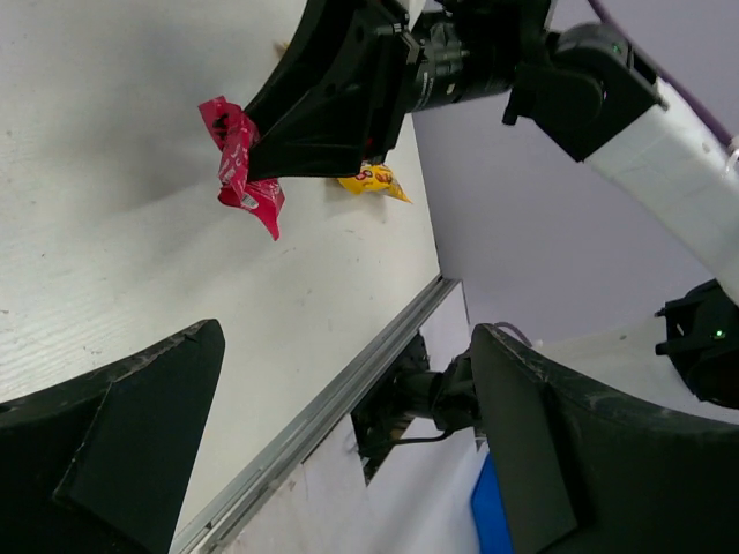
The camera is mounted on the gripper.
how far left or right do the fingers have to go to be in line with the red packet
7.0 cm to the left

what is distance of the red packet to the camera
roughly 26.8 cm

